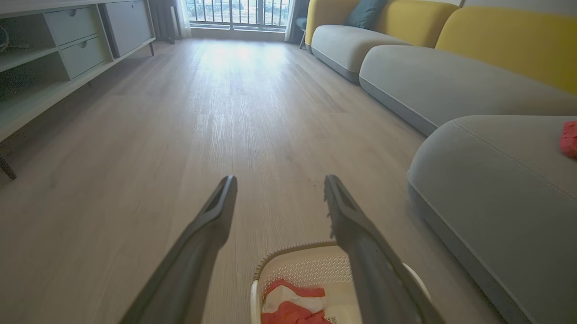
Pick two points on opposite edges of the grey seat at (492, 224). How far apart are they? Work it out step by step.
Real span ≈ 45.4 cm
Opposite edges: (492, 115), (492, 302)
Apparent span = 302 - 115 = 187 px
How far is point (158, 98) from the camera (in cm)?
138.9
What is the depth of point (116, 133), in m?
1.032
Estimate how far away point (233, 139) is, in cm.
106.5
